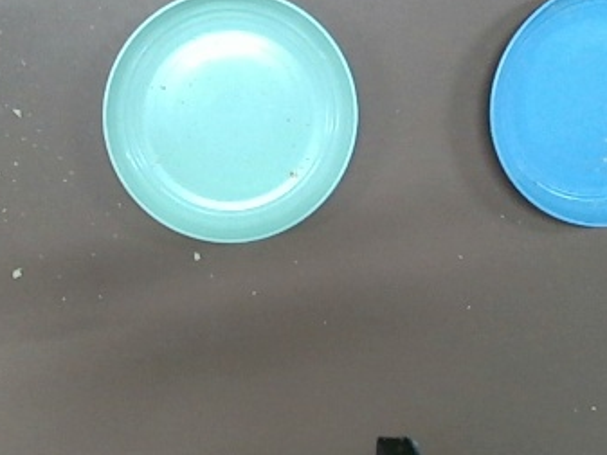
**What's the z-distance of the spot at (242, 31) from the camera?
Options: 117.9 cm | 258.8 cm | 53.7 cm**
53.7 cm

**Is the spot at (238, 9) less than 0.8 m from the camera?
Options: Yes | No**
Yes

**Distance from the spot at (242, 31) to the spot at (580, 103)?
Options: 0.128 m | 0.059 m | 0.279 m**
0.279 m

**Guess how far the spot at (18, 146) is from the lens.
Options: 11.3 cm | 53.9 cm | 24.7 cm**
53.9 cm

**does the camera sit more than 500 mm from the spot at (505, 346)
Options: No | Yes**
Yes

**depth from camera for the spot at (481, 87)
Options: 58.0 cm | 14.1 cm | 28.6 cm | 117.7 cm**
58.0 cm

